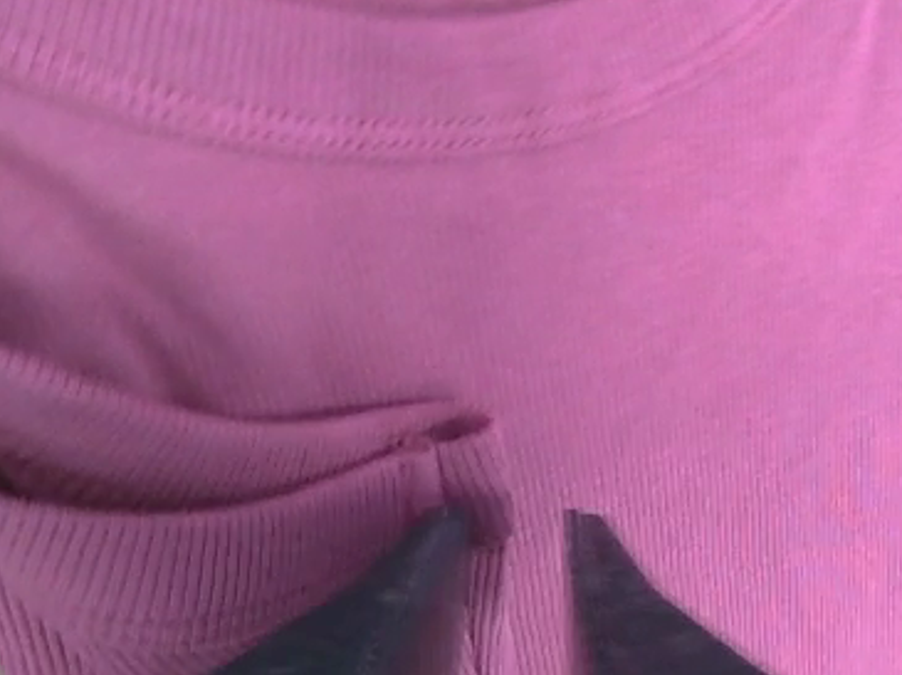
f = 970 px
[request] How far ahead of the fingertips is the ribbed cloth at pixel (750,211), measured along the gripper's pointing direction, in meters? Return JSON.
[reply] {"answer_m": 0.059}
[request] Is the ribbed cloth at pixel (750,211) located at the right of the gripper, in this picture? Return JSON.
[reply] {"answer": true}
